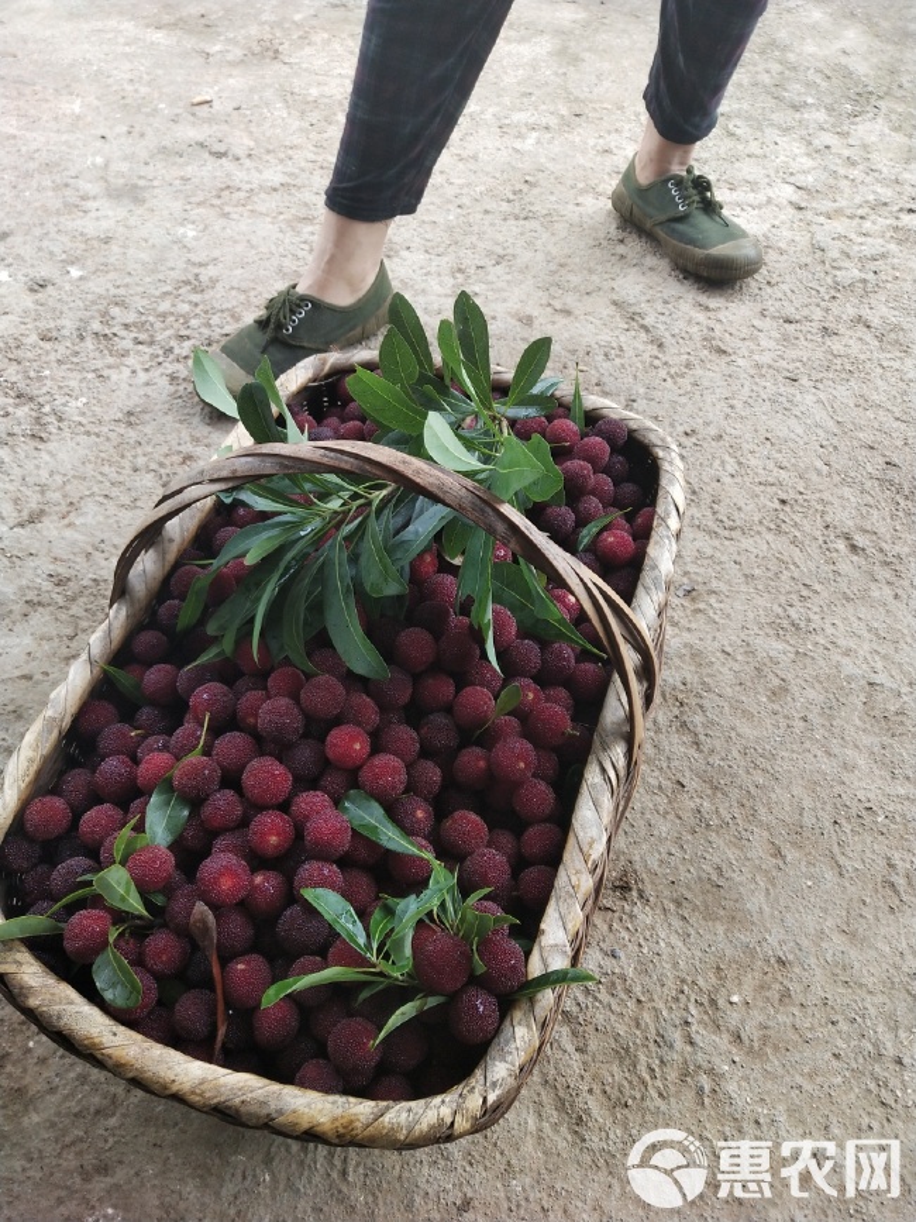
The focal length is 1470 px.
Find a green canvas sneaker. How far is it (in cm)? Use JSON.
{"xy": [300, 330], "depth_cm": 144.3}
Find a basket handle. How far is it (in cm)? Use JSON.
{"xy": [441, 492], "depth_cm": 87.7}
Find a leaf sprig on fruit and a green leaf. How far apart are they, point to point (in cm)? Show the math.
Leaf sprig on fruit: pixel (376, 519), depth ≈ 99.4 cm
Green leaf: pixel (347, 616), depth ≈ 95.6 cm
Gap in the image plane ≈ 6.8 cm
Depth gap = 99.4 - 95.6 = 3.8 cm
Total distance = √(gap in the image plane² + depth gap²) = √(6.8² + 3.8²) = 7.8 cm
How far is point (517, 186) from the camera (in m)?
1.814
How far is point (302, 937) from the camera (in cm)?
91.6
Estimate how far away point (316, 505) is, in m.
1.001
